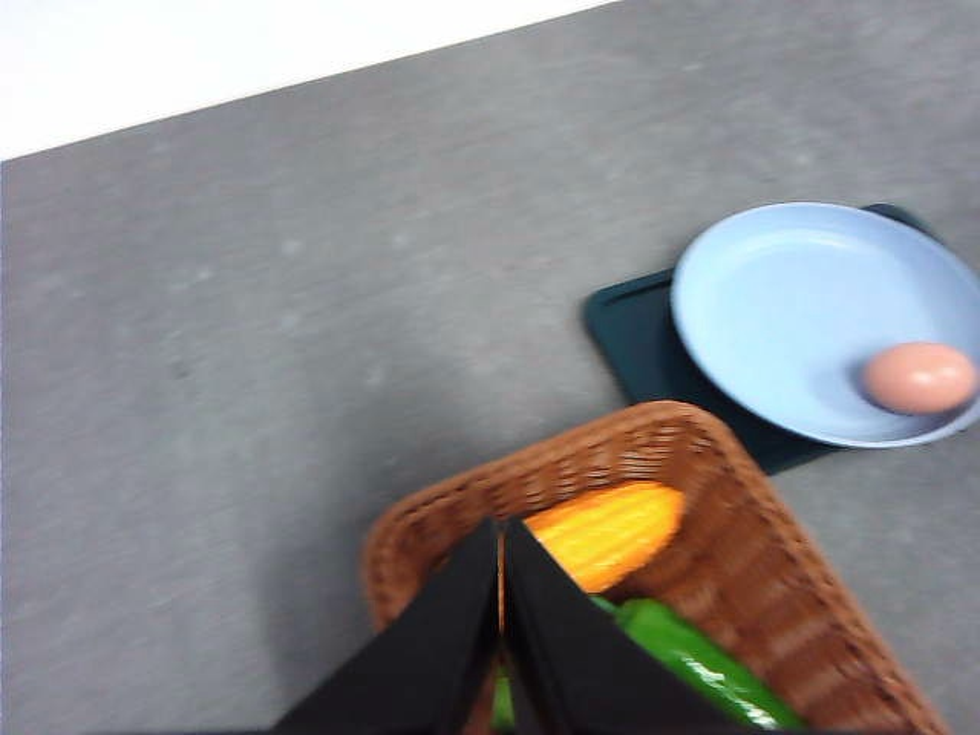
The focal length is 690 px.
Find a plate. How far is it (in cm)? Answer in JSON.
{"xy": [790, 291], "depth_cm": 49.8}
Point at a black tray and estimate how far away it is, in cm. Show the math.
Location: (628, 314)
Edges: (605, 288), (776, 470)
Span in the image = sqrt((776 - 605)^2 + (470 - 288)^2) = 250 px
Physical span: about 16.8 cm
Distance = focal length * physical span / span in the image = 690 * 16.8 / 250 = 46.4 cm
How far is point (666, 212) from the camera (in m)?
0.56
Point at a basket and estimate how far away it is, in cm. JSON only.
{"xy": [740, 570], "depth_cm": 35.8}
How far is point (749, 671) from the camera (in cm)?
32.1
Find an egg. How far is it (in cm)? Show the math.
Location: (916, 375)
Edges: (921, 342), (921, 412)
Span in the image = 412 - 342 = 70 px
Physical span: about 4.2 cm
Distance = focal length * physical span / span in the image = 690 * 4.2 / 70 = 41.4 cm
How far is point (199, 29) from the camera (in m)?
0.58
